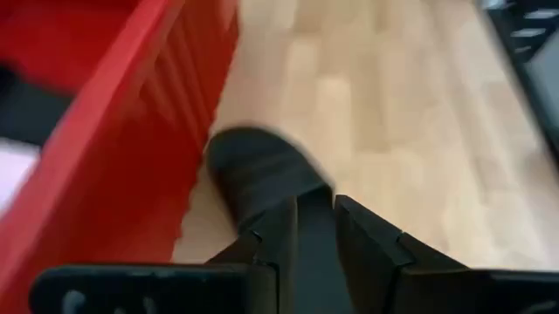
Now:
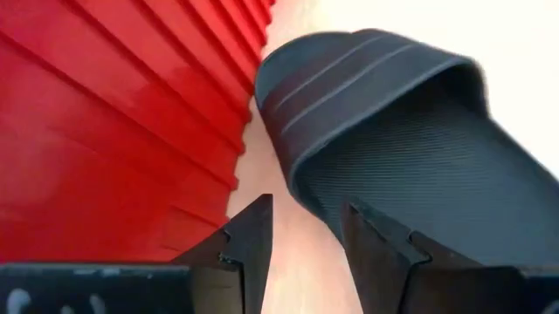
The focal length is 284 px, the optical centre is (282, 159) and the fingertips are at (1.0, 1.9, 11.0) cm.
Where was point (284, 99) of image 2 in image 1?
[234, 174]
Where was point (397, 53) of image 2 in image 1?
[301, 171]
